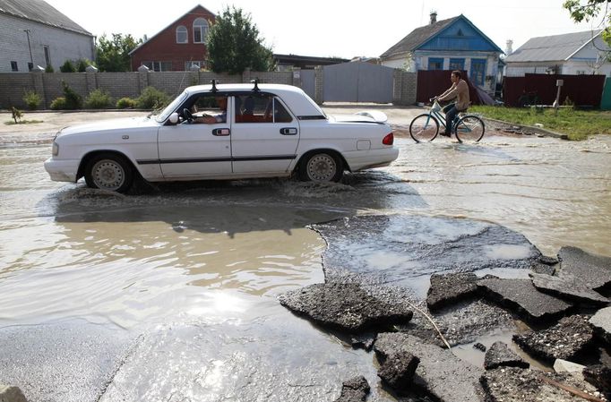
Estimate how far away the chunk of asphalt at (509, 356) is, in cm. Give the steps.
Endpoints: (484, 365), (529, 363)
Physical size: about 28.7 cm
Apparent size = sqrt((529 - 484)^2 + (365 - 363)^2) = 45 px
Focal length: about 500 px
Distance from the camera = focal length * physical size / apparent size = 500 * 28.7 / 45 = 318.9 cm
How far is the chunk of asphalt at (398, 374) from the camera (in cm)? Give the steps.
Endpoints: (407, 351), (392, 390)
Physical size: about 25.7 cm
Apparent size = sqrt((407 - 392)^2 + (390 - 351)^2) = 42 px
Distance from the camera = focal length * physical size / apparent size = 500 * 25.7 / 42 = 306.0 cm
